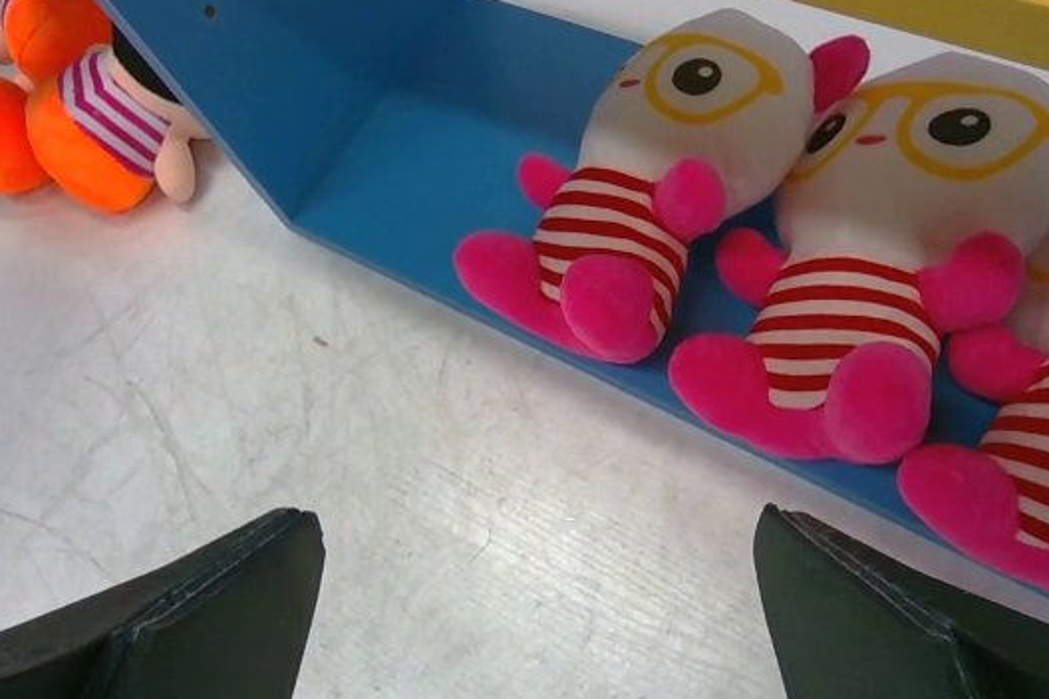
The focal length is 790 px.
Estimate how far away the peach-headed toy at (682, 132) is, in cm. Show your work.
Actual size: about 17.2 cm
Edges: (531, 331), (765, 24)
Size in the image = sqrt((765 - 531)^2 + (331 - 24)^2) = 386 px
Depth = focal length * actual size / size in the image = 790 * 17.2 / 386 = 35.2 cm
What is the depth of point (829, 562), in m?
0.110
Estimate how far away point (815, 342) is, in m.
0.315
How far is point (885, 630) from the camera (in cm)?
9.2
